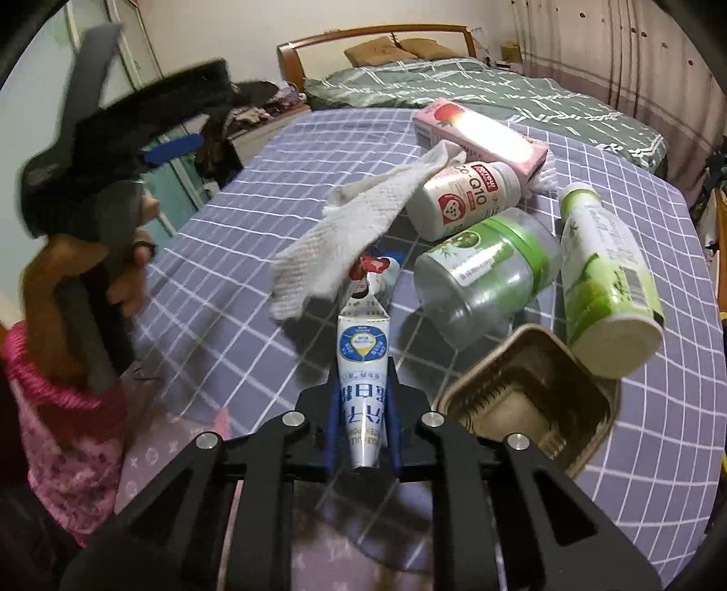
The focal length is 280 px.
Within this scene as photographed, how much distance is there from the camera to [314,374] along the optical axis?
152 millimetres

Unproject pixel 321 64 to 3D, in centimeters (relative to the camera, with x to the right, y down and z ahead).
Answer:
(-30.2, -181.6, 159.7)

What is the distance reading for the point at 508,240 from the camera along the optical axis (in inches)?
4.70

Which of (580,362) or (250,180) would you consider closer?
(580,362)

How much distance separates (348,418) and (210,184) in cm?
202.2

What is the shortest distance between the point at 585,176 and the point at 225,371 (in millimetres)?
382

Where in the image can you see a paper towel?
(345,241)

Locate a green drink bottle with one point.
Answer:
(604, 277)

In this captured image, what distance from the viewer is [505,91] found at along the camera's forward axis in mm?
1052

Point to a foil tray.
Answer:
(531, 399)

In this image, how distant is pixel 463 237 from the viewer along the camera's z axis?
129mm

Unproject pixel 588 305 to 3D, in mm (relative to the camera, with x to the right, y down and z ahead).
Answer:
(103, 3, 95)

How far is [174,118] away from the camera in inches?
3.88

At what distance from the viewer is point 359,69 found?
1.519 m

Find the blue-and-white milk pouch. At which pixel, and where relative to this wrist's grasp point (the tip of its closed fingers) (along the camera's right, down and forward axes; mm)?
(363, 363), offset (0, -10, -17)

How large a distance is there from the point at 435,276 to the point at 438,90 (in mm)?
1472

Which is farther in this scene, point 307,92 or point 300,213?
point 307,92

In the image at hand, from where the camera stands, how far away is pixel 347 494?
108 millimetres

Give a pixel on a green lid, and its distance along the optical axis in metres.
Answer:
(529, 246), 0.117 metres

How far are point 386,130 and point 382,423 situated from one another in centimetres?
36.0

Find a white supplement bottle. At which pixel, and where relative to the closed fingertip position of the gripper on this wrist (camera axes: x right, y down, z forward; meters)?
(463, 197), offset (0.067, -0.102, 0.038)

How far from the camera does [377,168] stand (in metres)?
0.278

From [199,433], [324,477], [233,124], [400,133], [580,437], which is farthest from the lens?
[233,124]
